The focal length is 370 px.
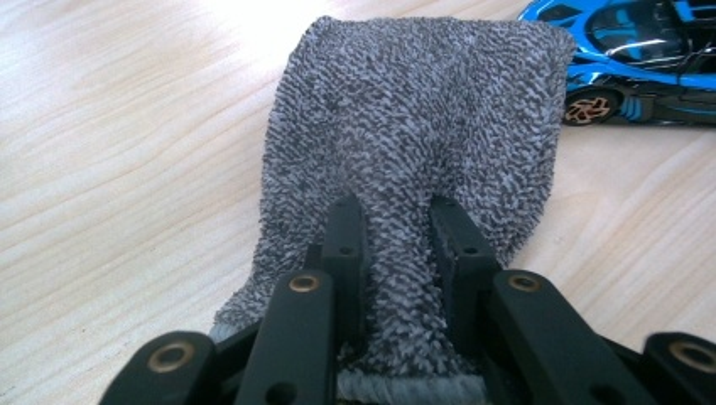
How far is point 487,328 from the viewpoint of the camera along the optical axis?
74 mm

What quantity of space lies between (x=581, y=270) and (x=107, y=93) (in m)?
0.23

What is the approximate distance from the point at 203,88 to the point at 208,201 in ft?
0.21

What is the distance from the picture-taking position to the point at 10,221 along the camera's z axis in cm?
15.1

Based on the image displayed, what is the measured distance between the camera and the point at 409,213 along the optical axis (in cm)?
9.6

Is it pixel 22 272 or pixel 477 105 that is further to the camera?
pixel 22 272

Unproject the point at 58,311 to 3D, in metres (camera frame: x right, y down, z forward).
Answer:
(-0.111, 0.040, 0.135)

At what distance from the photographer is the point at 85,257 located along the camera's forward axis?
5.65 inches

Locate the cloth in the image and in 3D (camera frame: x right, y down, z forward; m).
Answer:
(423,127), at (0.018, -0.021, 0.101)

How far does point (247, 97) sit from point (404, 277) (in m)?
0.13

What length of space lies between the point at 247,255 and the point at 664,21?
19.5cm

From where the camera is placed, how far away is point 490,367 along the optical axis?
2.80 inches

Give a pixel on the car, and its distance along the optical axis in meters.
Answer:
(642,58), 0.148 meters

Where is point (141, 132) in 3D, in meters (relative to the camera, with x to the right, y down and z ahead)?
(-0.101, -0.033, 0.169)

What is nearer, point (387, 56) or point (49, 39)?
point (387, 56)

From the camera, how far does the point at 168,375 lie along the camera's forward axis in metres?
0.05

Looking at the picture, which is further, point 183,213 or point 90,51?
point 90,51

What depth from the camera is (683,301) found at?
13.2 cm

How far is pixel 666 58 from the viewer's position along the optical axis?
146 millimetres
